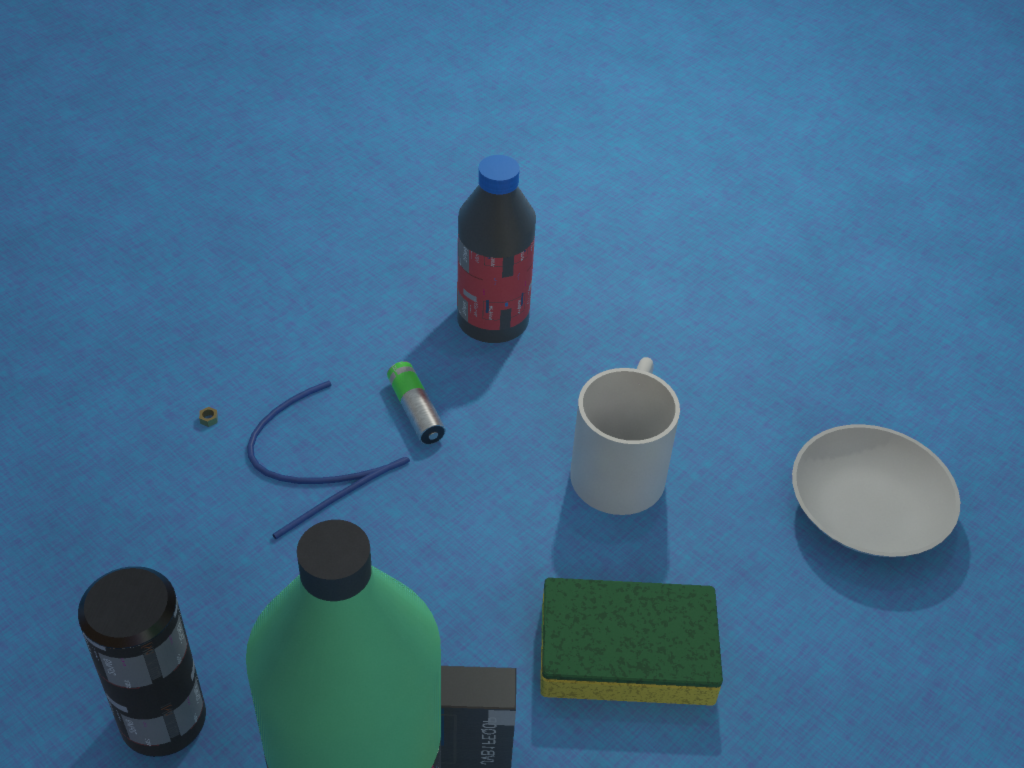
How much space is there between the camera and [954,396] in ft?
3.40

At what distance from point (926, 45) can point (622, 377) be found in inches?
26.05

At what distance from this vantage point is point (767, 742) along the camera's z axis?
32.63 inches

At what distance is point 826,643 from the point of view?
0.88 metres

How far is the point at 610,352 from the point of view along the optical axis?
1054mm

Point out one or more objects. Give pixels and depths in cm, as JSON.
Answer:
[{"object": "bowl", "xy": [876, 490], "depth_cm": 96.4}]

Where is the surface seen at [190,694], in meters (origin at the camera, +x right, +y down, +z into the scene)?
(-0.191, 0.184, 0.781)

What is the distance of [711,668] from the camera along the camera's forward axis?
82.9cm

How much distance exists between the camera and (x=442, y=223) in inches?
45.37

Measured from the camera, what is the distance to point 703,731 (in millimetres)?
832

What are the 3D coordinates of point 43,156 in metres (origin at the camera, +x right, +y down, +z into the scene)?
(-0.425, -0.206, 1.193)

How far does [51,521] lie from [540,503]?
344 mm

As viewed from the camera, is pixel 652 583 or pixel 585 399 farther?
pixel 585 399

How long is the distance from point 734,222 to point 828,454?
0.28m

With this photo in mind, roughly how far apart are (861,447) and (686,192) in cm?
32.6

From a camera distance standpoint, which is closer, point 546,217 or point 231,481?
point 231,481

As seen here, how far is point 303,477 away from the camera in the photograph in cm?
95.1
